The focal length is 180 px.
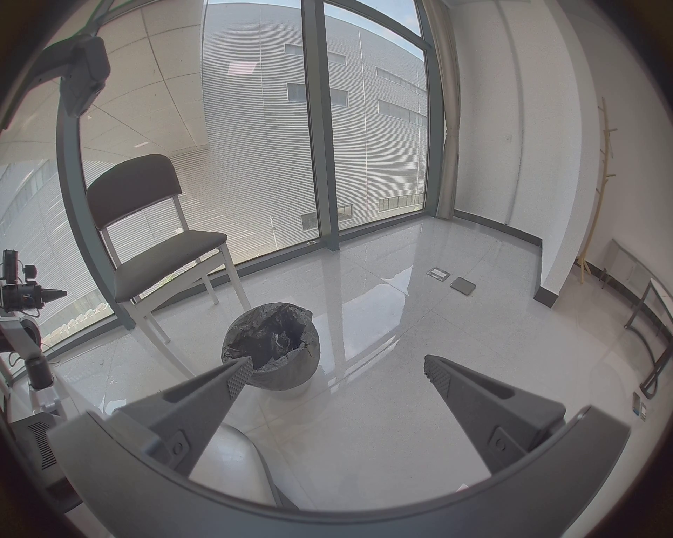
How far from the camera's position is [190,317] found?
798 millimetres

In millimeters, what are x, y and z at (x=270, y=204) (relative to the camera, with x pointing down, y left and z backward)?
(-428, 432, -1113)

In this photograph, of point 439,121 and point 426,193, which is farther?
point 426,193

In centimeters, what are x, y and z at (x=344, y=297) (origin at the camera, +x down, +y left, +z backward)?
(14.1, -3.8, -90.8)

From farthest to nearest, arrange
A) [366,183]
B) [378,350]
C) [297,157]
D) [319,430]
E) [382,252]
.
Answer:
1. [366,183]
2. [382,252]
3. [297,157]
4. [378,350]
5. [319,430]

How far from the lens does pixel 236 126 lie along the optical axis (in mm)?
792

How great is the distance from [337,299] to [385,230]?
1022mm

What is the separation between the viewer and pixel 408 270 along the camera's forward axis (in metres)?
1.079

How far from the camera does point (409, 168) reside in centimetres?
170.9

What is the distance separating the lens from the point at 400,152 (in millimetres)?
1546

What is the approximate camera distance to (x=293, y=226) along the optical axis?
1.270 meters

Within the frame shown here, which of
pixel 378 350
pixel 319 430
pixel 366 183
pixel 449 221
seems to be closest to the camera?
pixel 319 430

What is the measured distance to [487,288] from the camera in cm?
86.9

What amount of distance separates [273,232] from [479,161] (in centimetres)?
232.3

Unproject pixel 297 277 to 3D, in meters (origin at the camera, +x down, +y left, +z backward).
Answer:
(0.049, 0.236, -1.080)

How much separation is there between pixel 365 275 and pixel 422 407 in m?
0.732

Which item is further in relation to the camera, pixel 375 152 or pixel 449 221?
pixel 449 221

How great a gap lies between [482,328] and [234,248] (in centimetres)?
144.5

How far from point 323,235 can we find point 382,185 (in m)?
0.782

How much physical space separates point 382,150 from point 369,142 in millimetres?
176

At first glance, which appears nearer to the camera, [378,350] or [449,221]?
[378,350]

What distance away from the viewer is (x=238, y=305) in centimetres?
87.9

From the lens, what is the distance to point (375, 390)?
51.0cm
